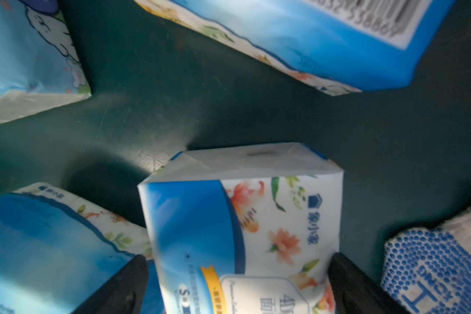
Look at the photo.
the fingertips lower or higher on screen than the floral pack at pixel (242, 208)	lower
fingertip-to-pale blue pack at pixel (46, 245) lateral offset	left by 108 millimetres
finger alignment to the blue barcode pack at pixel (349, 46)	right by 40 millimetres, up by 92 millimetres
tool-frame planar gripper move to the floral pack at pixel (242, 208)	right by 3 millimetres, up by 37 millimetres
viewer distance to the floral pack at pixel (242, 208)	78 millimetres
